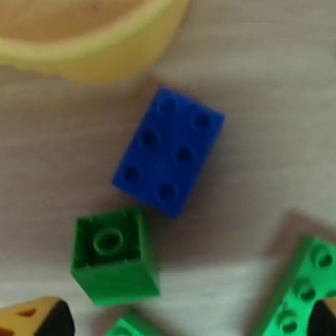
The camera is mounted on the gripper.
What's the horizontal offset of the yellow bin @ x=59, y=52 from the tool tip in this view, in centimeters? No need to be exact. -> 4 to the left
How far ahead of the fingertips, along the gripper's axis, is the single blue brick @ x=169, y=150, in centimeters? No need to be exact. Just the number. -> 7
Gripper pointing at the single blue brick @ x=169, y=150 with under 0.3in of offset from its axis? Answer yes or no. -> no
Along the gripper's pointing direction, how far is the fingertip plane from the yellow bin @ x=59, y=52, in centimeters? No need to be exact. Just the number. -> 5
